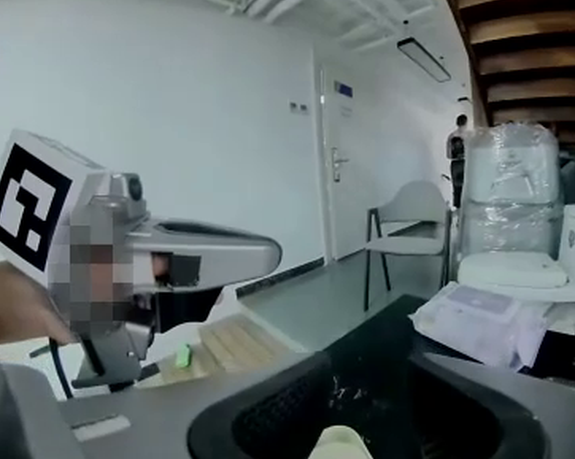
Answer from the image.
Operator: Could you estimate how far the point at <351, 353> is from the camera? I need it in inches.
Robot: 12.2 in
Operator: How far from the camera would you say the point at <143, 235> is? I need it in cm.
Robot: 14.7 cm
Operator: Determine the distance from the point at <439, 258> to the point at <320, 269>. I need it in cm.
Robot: 123.5 cm
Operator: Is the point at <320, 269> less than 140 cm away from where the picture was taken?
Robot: no
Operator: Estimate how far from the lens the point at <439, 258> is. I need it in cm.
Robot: 210.1 cm
